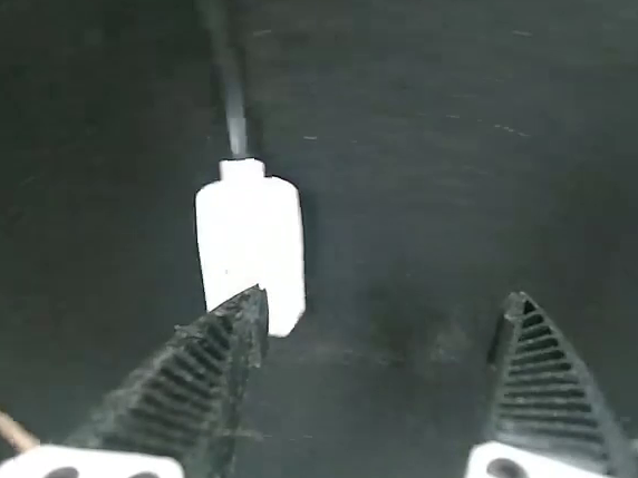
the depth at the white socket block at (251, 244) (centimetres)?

15.4cm

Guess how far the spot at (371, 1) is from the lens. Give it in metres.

0.157m

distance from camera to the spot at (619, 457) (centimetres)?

8.0cm

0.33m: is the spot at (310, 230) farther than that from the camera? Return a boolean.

False

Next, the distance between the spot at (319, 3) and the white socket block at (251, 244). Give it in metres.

0.077m

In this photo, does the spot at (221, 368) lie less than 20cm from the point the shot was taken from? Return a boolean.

True

